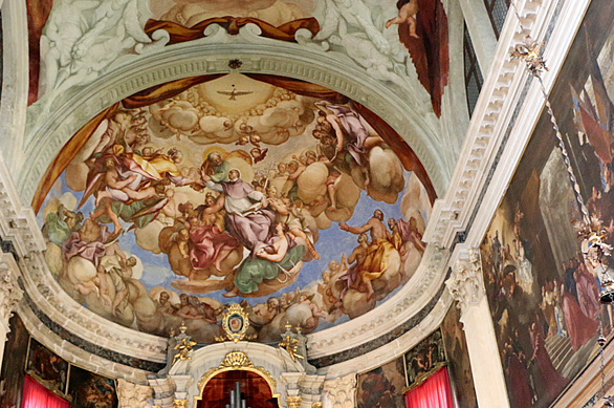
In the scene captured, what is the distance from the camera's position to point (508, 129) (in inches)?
494

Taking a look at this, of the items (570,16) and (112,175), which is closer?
(570,16)

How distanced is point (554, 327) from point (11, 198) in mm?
9988

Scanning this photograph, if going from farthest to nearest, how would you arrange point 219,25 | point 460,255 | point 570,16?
point 219,25 → point 460,255 → point 570,16

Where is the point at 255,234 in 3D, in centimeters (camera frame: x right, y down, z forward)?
(-145, 85, 2047)

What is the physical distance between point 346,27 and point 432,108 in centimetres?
274

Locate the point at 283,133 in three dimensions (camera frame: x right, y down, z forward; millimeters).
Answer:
(-640, -1889, 19755)

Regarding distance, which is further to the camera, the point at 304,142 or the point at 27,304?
the point at 304,142

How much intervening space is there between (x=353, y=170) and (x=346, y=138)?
874mm

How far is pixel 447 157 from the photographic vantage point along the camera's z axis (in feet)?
51.7

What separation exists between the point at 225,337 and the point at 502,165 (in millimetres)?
9412

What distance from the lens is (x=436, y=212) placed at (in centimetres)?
1536

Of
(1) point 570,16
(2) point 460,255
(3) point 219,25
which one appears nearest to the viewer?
(1) point 570,16

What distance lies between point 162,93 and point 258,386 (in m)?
7.72

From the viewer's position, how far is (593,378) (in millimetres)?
9592

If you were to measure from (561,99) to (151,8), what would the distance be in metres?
9.61

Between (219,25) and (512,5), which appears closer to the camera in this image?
(512,5)

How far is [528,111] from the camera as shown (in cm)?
1170

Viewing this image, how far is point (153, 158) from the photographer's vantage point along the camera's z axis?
1936cm

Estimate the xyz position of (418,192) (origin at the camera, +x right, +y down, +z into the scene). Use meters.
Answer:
(2.60, -0.27, 17.36)

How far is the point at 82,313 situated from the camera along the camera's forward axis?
17604 mm

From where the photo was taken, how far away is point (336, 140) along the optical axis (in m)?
19.2

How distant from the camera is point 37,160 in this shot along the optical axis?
51.0 ft
